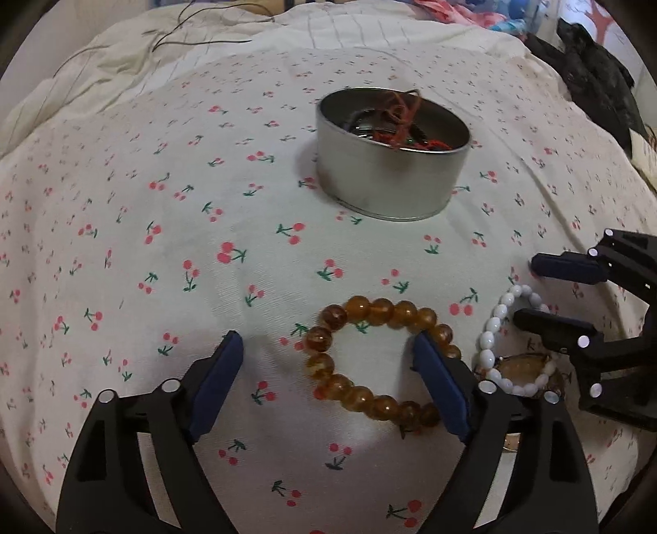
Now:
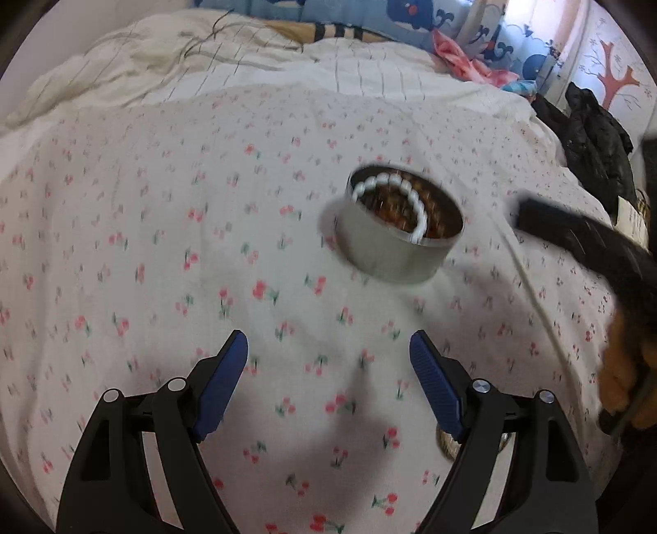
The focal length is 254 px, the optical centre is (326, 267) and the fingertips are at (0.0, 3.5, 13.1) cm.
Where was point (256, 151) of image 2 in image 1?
[223, 111]
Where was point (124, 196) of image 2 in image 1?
[93, 188]
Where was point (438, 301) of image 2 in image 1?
[456, 238]
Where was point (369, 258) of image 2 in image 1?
[359, 193]
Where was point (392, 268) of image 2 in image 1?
[390, 201]
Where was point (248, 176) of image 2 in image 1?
[214, 134]
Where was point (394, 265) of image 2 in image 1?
[393, 198]
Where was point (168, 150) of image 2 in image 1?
[136, 134]
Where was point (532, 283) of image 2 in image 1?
[563, 212]
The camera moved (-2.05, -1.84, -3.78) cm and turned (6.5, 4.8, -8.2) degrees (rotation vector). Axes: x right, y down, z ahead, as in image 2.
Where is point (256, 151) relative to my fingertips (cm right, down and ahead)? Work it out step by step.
Match in image 1: (223, 111)
Lens distortion: too large to triangulate
Depth ≈ 23.6 cm
Right of the camera ≈ -7.3 cm
Down from the camera ≈ -12.0 cm
From the fingertips = (right, down, depth) − fingertips = (-7.3, -12.0, 23.6) − (0.0, 3.5, 13.1) = (-7.3, -15.5, 10.5) cm
Would the fingertips close on that exact spot? no
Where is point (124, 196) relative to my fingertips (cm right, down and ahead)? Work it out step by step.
Match in image 1: (93, 188)
Lens distortion: too large to triangulate
Depth ≈ 17.7 cm
Right of the camera ≈ -19.2 cm
Down from the camera ≈ -6.7 cm
From the fingertips = (right, down, depth) − fingertips = (-19.2, -6.7, 17.7) − (0.0, 3.5, 13.1) = (-19.2, -10.2, 4.6) cm
Would the fingertips close on that exact spot? no
